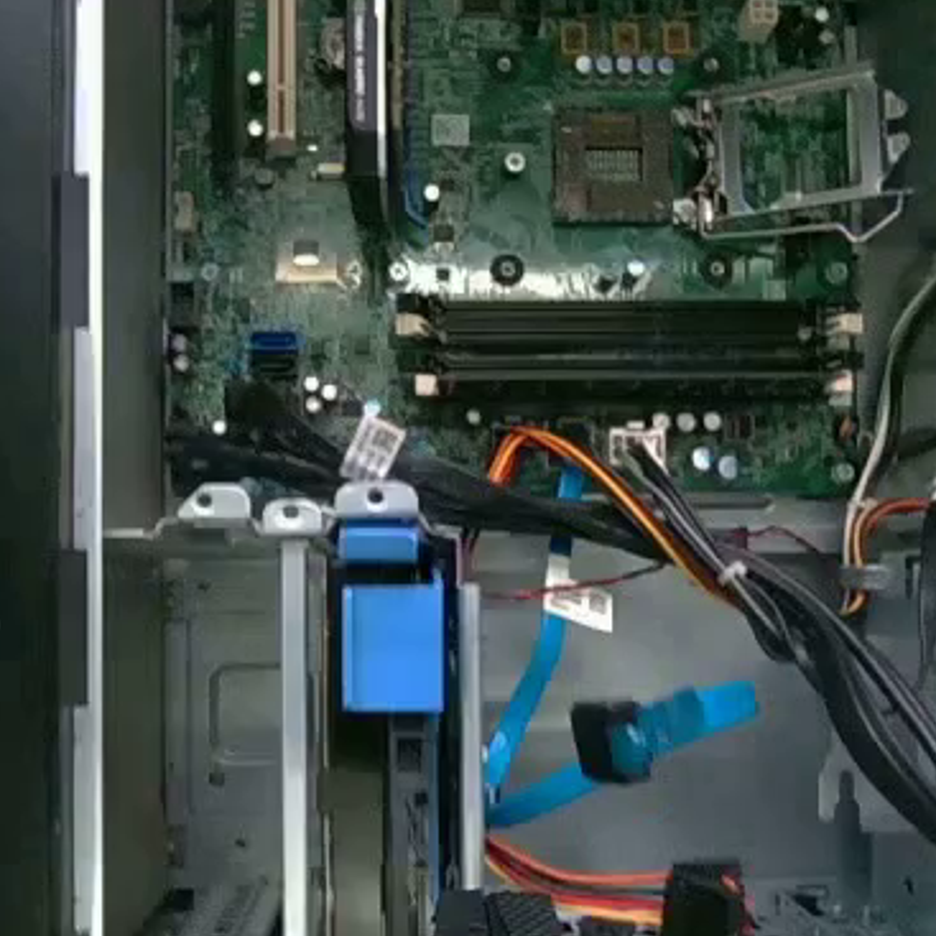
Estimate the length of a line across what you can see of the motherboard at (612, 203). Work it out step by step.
Actual size: about 24.0 cm
Opposite edges: (173, 191), (857, 211)
Size in the image = sqrt((857 - 173)^2 + (211 - 191)^2) = 684 px
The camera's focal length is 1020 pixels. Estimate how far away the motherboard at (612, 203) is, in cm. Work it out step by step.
Distance from the camera = focal length * actual size / size in the image = 1020 * 24.0 / 684 = 35.8 cm
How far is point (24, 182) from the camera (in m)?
0.198
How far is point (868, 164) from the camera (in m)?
0.349
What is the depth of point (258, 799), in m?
0.364
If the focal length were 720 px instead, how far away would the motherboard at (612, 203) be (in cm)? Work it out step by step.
Distance from the camera = focal length * actual size / size in the image = 720 * 24.0 / 684 = 25.3 cm
